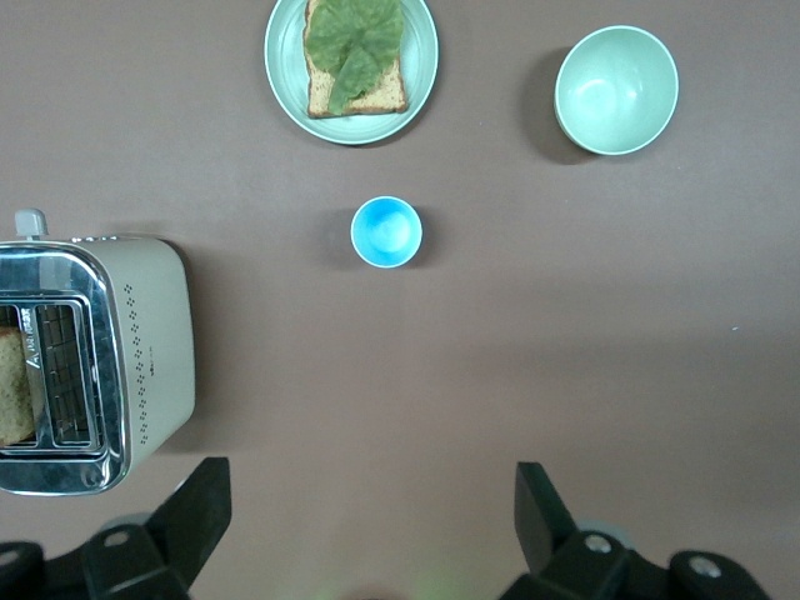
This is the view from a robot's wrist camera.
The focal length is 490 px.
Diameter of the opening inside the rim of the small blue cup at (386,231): 73mm
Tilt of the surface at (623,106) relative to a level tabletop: 17°
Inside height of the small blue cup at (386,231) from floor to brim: 48mm
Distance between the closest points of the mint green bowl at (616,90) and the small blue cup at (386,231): 189mm
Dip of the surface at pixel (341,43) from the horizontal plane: 6°
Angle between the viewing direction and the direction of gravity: 9°
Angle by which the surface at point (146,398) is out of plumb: 2°
